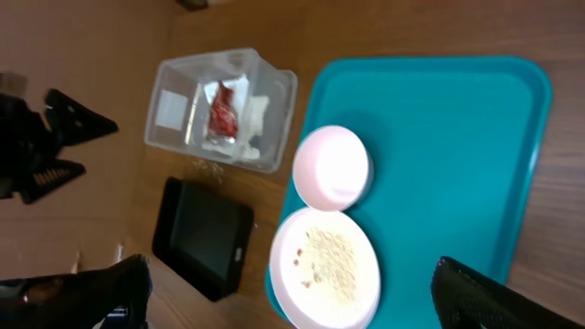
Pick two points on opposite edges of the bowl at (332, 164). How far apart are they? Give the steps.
Actual span: about 11.2 cm
Edges: (295, 186), (366, 151)
Apparent span = sqrt((366 - 295)^2 + (186 - 151)^2) = 79 px
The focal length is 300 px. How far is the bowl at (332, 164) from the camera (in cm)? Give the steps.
Depth = focal length * actual span / apparent span = 300 * 11.2 / 79 = 42.5 cm
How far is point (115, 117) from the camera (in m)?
0.836
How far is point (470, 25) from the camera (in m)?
0.366
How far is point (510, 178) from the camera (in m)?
0.318
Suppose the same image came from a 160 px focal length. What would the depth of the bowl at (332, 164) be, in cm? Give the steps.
Depth = focal length * actual span / apparent span = 160 * 11.2 / 79 = 22.7 cm
